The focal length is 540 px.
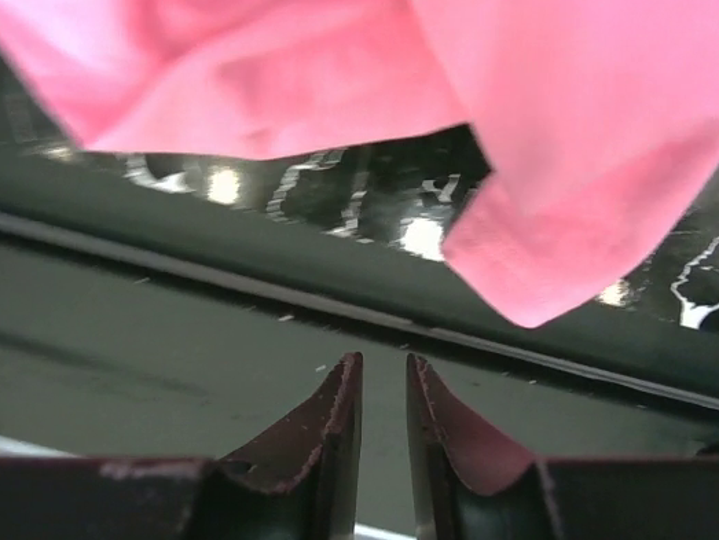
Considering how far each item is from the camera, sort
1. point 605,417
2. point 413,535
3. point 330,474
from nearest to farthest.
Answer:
point 330,474, point 605,417, point 413,535

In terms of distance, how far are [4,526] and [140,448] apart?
0.887 ft

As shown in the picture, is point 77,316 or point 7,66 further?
point 77,316

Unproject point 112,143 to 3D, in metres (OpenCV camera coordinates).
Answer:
(-0.079, -0.040, 0.178)

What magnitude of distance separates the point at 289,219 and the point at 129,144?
0.193 feet

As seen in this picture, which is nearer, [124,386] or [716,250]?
[716,250]

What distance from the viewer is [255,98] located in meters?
0.171

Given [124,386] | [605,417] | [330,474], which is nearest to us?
[330,474]

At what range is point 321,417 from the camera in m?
0.099

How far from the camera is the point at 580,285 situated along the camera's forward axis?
0.179 m

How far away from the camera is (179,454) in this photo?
274mm

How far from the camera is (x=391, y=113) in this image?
0.574 ft

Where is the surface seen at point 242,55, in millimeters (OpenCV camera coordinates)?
(-34, -63, 164)

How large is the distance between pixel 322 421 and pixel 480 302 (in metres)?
0.129

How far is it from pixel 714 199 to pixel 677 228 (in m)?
0.015

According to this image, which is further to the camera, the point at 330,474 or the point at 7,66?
the point at 7,66

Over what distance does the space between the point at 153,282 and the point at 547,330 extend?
0.540ft

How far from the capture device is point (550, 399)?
0.746ft

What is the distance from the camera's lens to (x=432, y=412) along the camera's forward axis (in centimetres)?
9.9

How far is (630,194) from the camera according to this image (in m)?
0.152

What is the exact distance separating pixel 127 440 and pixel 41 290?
0.288 ft

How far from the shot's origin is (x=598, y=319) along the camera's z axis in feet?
0.688

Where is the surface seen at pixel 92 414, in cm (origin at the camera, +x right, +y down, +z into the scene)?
(-13.2, 7.1, 26.8)
